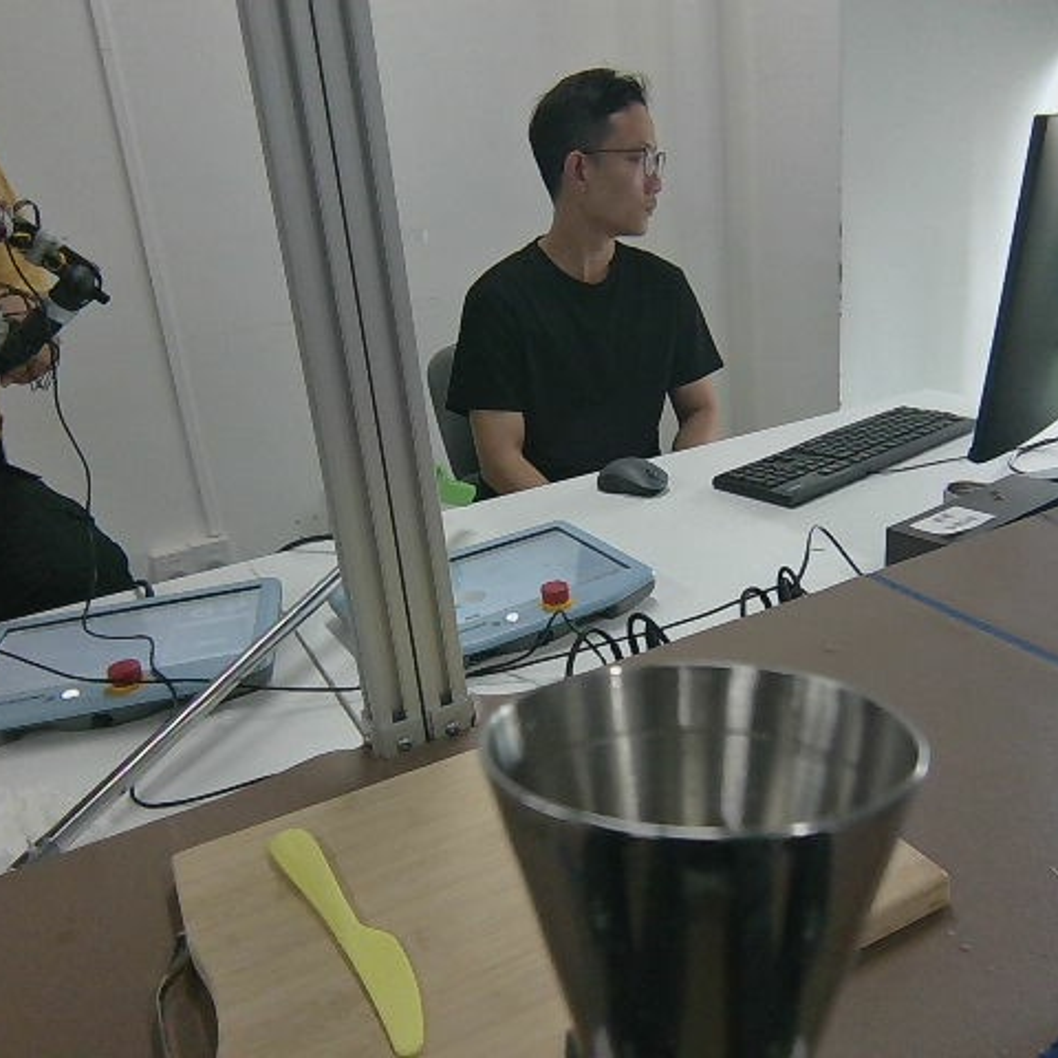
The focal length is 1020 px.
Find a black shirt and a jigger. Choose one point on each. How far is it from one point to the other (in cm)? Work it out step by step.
Black shirt: at (574, 353), depth: about 180.3 cm
Jigger: at (686, 926), depth: about 21.5 cm
Offset across the image: about 40.8 cm
Depth offset = 180.3 - 21.5 = 158.8 cm
Distance = sqrt(offset across the image^2 + depth offset^2) = sqrt(40.8^2 + 158.8^2) = 164.0 cm
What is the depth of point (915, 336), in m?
2.541
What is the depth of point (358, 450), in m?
0.582
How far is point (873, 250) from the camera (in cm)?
239.7
